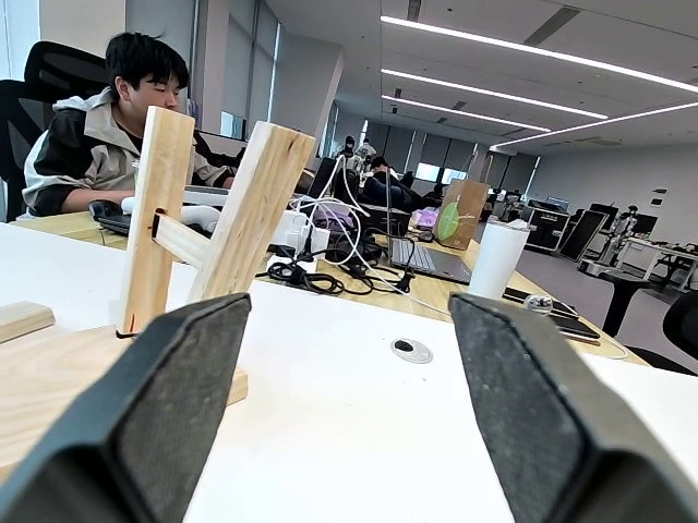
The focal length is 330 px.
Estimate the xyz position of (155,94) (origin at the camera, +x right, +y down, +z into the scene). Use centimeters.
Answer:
(-58.6, -57.1, 100.8)

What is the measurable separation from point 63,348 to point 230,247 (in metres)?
0.189

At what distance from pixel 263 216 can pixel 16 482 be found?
0.662 ft

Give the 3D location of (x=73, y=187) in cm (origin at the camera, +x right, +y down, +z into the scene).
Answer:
(-78.2, -26.8, 94.1)

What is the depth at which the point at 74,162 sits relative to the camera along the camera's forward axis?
94.7 cm

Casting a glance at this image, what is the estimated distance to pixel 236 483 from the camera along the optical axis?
226 millimetres

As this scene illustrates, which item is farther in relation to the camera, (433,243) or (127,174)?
(433,243)

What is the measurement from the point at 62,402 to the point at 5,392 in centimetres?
3.9

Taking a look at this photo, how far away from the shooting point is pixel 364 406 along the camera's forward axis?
323 mm

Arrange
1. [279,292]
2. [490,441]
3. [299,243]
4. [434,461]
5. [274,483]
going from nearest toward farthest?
[490,441]
[274,483]
[434,461]
[279,292]
[299,243]

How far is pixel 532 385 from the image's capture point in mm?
62

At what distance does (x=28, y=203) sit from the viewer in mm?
922

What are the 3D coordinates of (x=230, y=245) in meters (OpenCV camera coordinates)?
(-0.079, -0.024, 0.222)

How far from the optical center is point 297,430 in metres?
0.279

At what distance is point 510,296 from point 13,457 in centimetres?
84.0

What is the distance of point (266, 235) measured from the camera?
0.238 metres

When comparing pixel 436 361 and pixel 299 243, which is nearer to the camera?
pixel 436 361

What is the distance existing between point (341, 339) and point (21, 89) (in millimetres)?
1392

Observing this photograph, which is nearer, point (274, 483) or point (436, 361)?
point (274, 483)

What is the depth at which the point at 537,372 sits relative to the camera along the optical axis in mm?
61

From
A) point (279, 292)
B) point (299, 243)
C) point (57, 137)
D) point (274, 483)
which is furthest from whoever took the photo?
point (57, 137)

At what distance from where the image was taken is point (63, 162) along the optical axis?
3.104 feet

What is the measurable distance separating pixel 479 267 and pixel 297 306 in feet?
1.450
